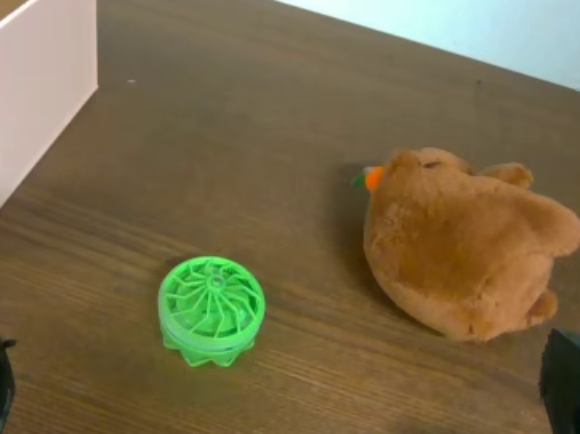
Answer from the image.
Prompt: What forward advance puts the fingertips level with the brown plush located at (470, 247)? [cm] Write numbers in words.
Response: fourteen centimetres

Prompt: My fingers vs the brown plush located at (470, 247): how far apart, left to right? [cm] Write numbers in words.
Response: right ten centimetres

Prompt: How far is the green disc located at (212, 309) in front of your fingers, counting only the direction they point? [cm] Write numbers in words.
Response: thirteen centimetres

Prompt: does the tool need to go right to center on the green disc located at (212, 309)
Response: nope

